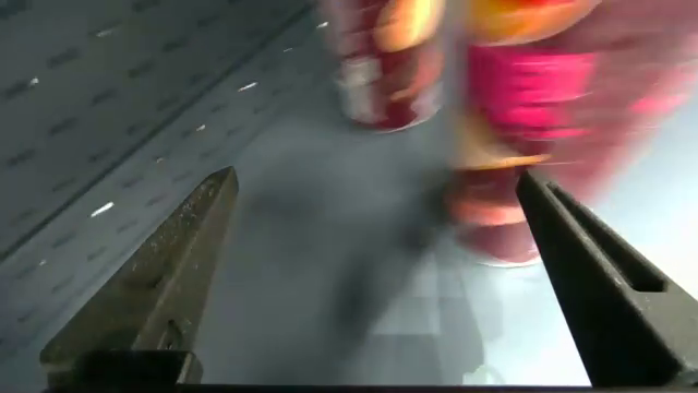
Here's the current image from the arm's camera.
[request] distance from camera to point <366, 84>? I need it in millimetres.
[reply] 218 millimetres
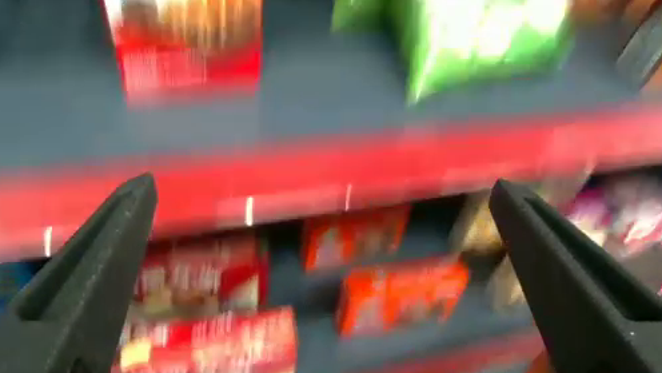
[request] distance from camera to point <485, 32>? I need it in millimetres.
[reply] 337 millimetres
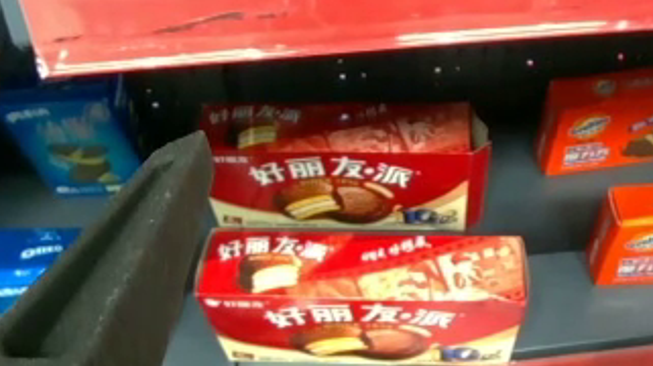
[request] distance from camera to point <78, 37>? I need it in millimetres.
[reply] 250 millimetres
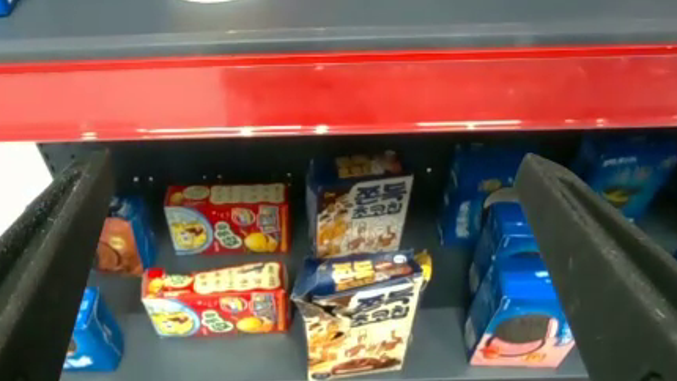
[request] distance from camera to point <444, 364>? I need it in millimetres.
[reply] 556 millimetres
